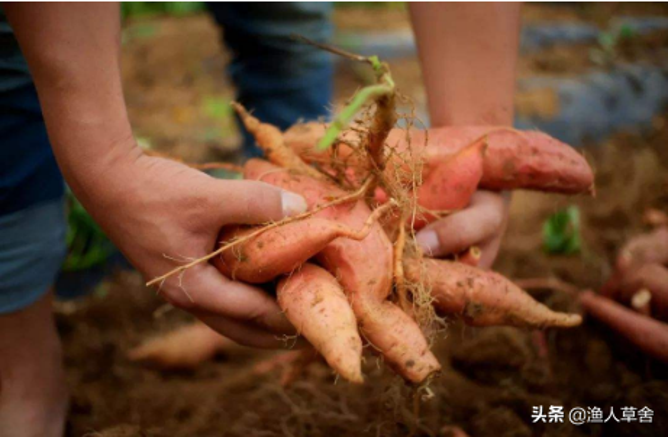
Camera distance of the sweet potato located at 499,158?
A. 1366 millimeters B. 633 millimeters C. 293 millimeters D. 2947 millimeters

B.

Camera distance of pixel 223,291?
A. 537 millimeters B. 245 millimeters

A.

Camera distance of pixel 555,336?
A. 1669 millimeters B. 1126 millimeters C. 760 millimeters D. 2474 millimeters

C.

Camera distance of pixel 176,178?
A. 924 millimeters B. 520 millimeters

B.

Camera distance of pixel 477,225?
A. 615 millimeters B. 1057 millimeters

A.

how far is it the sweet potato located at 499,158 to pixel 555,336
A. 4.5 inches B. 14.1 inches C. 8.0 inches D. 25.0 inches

C.

